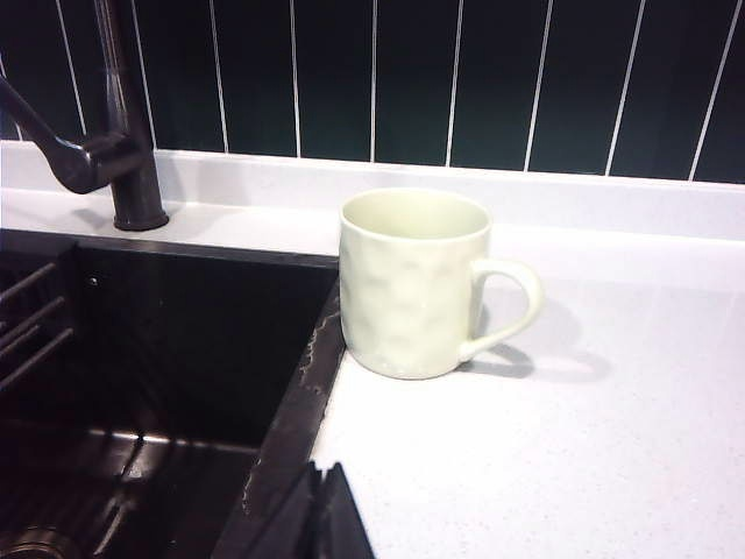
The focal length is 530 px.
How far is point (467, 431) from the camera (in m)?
0.276
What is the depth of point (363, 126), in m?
0.530
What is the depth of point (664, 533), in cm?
22.4
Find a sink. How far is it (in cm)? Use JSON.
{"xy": [176, 351], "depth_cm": 48.8}
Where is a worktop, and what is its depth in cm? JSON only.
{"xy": [605, 432], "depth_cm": 27.8}
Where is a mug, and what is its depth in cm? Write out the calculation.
Position in the image: (416, 285)
Opposite edges: (340, 284), (540, 284)
Size in the image = 540 - 340 = 200 px
Actual size ≈ 11.1 cm
Distance from the camera = focal length * actual size / size in the image = 530 * 11.1 / 200 = 29.4 cm
